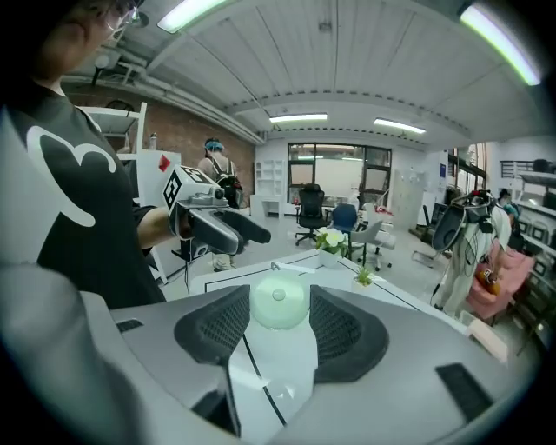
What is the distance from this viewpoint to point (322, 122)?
3.051 m

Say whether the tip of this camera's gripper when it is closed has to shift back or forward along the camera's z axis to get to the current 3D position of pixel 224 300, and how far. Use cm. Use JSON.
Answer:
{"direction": "back", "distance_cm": 2.6}

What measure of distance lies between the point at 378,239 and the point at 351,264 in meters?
1.446

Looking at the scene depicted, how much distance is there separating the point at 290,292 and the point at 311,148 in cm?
478.6

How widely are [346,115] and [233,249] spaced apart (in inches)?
151.92

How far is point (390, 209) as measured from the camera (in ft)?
11.359

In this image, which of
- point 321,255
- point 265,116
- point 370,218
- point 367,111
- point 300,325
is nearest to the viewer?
point 300,325

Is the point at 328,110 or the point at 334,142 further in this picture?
the point at 334,142

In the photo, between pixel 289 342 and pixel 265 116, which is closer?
pixel 289 342

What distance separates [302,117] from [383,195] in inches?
133.55

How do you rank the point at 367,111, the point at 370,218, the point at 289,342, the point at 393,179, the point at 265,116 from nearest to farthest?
1. the point at 289,342
2. the point at 370,218
3. the point at 367,111
4. the point at 265,116
5. the point at 393,179

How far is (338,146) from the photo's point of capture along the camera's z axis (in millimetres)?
3724

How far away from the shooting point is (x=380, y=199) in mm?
3715

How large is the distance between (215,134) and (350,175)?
4.013 meters

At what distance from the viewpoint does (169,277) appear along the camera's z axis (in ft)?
4.319

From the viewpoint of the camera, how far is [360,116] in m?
2.349

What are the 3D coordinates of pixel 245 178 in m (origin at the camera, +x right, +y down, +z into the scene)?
(-1.003, -1.313, 3.809)

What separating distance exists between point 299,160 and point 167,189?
4.632 meters

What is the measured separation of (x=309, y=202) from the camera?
2.572m

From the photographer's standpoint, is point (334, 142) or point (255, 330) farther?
point (334, 142)

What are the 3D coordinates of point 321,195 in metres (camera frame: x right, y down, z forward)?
(0.870, -0.521, 2.540)

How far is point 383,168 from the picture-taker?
344.1cm

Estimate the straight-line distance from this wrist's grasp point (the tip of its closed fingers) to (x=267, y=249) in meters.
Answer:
2.332

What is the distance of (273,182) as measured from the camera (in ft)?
13.556

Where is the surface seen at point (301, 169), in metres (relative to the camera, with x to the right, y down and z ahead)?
(0.774, -1.791, 4.313)

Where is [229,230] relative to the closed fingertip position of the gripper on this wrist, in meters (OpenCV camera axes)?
(-0.053, -0.042, 0.050)

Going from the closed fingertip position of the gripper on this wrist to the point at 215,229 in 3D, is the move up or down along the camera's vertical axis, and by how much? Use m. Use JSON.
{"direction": "up", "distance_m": 0.043}
